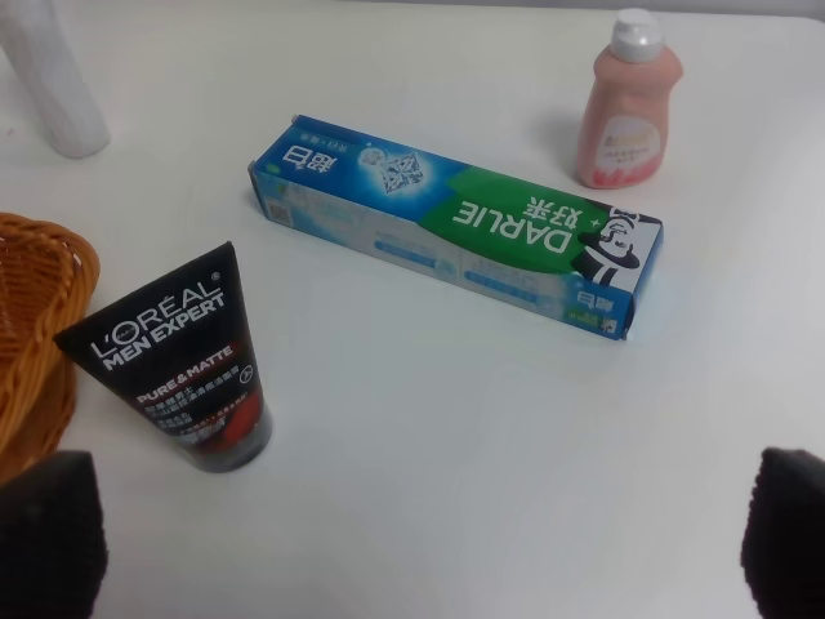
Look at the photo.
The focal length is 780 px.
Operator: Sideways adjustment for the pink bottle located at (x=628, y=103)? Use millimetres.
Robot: I'd say 126 millimetres to the right.
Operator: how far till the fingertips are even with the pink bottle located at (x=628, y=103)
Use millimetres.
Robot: About 344 millimetres, forward only.
